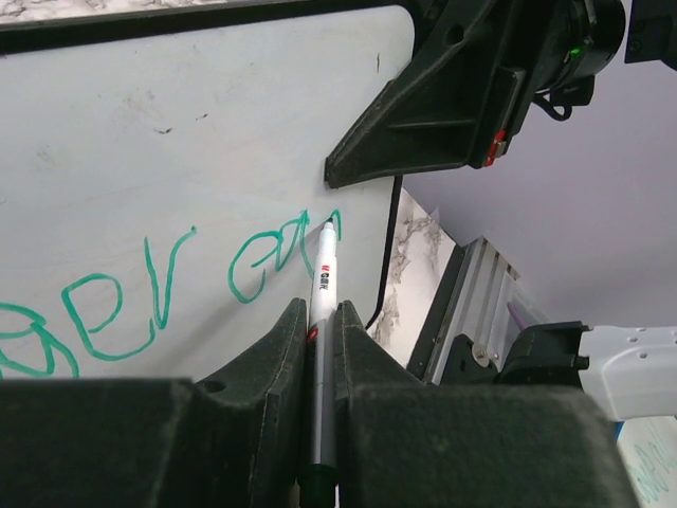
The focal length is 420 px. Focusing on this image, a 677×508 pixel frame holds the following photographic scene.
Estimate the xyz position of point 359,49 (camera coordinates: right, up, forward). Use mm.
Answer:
(7, 88, 173)

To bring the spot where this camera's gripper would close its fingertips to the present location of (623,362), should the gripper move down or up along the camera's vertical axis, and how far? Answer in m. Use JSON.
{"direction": "down", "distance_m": 0.057}

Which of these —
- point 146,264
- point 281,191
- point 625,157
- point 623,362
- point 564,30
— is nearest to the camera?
point 146,264

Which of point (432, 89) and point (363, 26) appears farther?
point (432, 89)

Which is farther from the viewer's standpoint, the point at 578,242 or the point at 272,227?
the point at 578,242

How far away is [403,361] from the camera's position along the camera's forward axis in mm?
427

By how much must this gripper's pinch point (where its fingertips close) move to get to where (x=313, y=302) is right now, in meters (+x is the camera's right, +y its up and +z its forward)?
(-0.004, 0.003, 0.001)

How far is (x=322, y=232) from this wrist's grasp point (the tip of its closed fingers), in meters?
0.054

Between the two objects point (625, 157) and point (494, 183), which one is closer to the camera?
point (625, 157)

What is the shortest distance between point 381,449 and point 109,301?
152 mm

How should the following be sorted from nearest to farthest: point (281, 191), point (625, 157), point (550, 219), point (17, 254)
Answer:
point (17, 254), point (281, 191), point (625, 157), point (550, 219)

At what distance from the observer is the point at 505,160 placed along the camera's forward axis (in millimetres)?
568

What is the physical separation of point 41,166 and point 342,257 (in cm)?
14.9

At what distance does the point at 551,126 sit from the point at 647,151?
0.370ft

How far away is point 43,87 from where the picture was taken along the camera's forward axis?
11.1 centimetres

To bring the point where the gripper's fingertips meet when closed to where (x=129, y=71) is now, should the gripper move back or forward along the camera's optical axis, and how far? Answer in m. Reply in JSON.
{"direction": "back", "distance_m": 0.027}

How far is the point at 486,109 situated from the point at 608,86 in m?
0.378

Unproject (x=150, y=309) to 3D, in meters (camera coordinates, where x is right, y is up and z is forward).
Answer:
(-0.078, -0.021, 0.168)

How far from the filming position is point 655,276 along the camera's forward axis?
22.60 inches

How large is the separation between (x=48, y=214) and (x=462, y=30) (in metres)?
0.174

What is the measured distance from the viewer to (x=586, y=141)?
51.2 centimetres

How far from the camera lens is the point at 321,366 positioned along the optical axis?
9.0cm

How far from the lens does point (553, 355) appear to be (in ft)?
1.105

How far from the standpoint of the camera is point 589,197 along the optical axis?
55.0 centimetres

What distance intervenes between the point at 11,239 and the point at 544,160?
57.6 cm

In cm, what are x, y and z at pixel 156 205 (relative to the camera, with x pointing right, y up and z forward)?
(-6.6, 1.9, 14.8)

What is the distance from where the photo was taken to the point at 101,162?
12.9 centimetres
